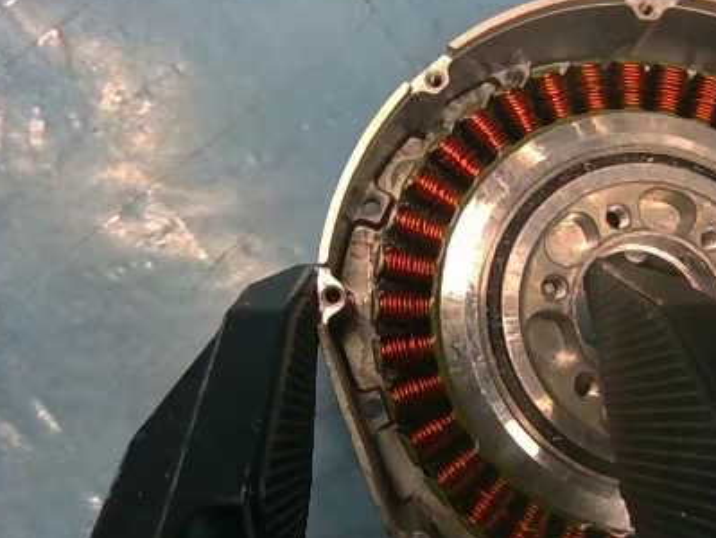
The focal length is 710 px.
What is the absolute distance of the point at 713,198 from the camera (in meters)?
0.114

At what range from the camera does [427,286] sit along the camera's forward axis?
0.358 feet

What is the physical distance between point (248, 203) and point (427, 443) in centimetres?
5.5

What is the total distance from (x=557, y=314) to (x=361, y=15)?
0.073m

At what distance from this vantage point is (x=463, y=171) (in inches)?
4.35

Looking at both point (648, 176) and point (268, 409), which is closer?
point (268, 409)

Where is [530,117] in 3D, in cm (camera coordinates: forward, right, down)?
(10.9, 2.7, -2.4)

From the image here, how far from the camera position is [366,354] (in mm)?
109

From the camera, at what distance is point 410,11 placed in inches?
5.60

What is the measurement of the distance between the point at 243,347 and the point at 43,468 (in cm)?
6.4

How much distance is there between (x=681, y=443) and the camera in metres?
0.074

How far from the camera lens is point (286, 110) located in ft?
0.449

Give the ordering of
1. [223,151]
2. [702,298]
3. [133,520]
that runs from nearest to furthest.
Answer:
[133,520], [702,298], [223,151]

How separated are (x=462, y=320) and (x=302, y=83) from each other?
0.195 ft

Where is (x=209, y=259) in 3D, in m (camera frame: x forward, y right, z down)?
(0.131, -0.027, -0.002)

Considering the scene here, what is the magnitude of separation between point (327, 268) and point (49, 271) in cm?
5.5

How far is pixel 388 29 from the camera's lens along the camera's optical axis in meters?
0.141

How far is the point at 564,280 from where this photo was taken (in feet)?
0.363

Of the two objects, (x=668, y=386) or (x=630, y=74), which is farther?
(x=630, y=74)

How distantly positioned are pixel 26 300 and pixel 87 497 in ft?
0.117

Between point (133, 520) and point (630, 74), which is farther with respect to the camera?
point (630, 74)

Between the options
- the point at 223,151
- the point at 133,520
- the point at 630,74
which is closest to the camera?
the point at 133,520

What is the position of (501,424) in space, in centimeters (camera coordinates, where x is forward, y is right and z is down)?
(10.9, 2.2, 2.3)
